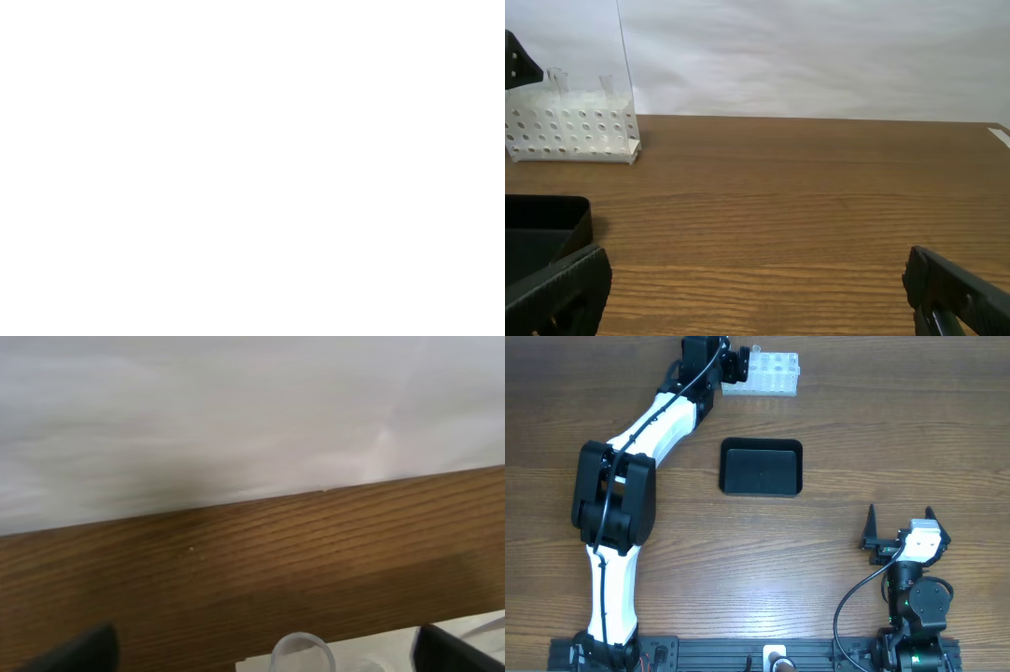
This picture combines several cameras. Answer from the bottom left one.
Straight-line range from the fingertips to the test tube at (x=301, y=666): 11.9cm.
